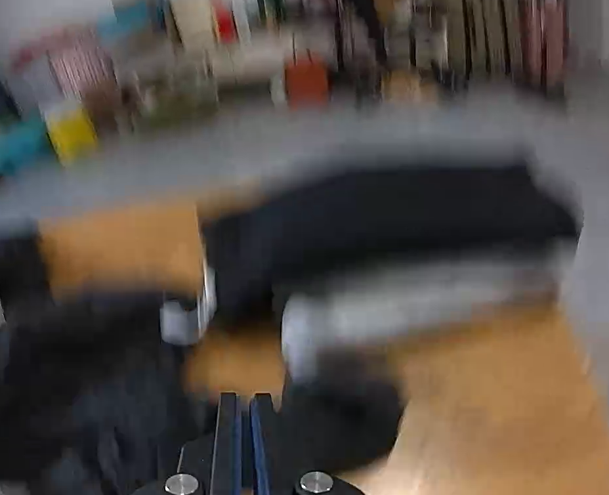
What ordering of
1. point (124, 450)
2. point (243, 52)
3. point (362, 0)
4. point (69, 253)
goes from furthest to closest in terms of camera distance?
point (243, 52)
point (362, 0)
point (69, 253)
point (124, 450)

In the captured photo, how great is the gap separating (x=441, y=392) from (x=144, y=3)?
8.789 feet

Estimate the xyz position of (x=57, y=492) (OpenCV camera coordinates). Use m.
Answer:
(-0.205, 0.209, 0.250)

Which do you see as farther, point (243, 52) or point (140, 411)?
point (243, 52)

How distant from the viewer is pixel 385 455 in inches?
11.38

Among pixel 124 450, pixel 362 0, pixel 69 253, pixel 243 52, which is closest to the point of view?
pixel 124 450

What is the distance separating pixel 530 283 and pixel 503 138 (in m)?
1.751

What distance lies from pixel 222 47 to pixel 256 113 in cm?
45.4

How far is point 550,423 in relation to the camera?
0.290m

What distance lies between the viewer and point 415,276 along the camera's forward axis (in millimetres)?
355

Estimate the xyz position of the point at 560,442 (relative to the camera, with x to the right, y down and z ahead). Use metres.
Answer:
(0.236, 0.156, 0.273)

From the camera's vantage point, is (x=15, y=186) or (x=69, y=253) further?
(x=15, y=186)

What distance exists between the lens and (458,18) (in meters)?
2.104

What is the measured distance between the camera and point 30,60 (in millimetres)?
2237

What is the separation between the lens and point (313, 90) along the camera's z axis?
2.237 meters

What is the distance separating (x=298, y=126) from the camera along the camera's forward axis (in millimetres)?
2037

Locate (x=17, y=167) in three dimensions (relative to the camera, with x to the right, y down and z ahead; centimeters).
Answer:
(-190.4, -61.0, 220.5)

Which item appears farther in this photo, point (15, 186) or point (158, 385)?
point (15, 186)

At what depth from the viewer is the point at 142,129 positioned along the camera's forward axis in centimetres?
234.4

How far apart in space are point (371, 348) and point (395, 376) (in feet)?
0.112

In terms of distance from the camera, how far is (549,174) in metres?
1.502

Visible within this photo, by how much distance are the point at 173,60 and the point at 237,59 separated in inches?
14.71

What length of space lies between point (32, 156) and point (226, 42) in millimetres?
1473
